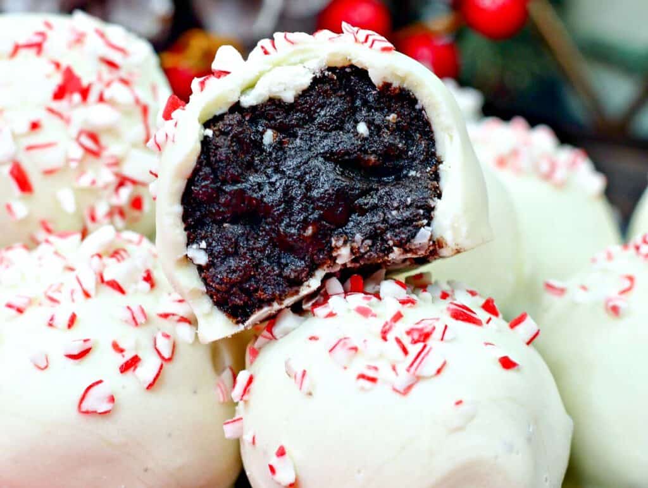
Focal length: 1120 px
Q: Length of the straight line joining the white chocolate truffle at (287, 83) and the red and white candy piece at (368, 38)?
A: 0.010 metres
Q: Could you tell me how far apart pixel (303, 173) and pixel (348, 388) really are?
A: 0.022 metres
Q: How far into the scene is the white chocolate truffle at (287, 83), counting from the camera?
A: 0.110 metres
Q: Give me the depth of pixel (348, 388).
A: 0.107 metres
Q: Can you tell how far the red and white candy piece at (368, 38) is from the camera?
A: 0.113 metres
Q: depth of the bitten truffle at (308, 174)
A: 0.111 metres
Q: how far is it pixel (292, 109) to the bitten truffle at (308, 174)
A: 0.007 metres
Q: how far away is pixel (292, 109) from the camera in this shot
A: 0.112 metres
